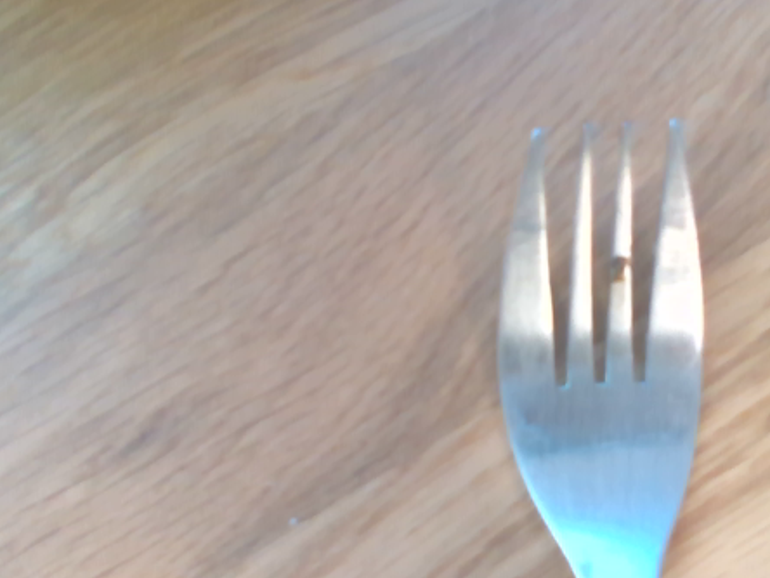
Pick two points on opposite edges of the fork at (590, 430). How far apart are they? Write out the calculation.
True size ≈ 2.5 cm
Edge pixels: (508, 430), (696, 430)
Size in pixels = 696 − 508 = 188 px
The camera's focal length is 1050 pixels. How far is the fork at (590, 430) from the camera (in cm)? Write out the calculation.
Distance = focal length × true size ÷ size in pixels = 1050 × 2.5 ÷ 188 = 14.0 cm
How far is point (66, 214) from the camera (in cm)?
14.8
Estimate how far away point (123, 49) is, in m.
0.149
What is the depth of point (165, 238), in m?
0.147
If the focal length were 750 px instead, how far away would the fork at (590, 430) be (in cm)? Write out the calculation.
Distance = focal length × true size ÷ size in pixels = 750 × 2.5 ÷ 188 = 10.0 cm
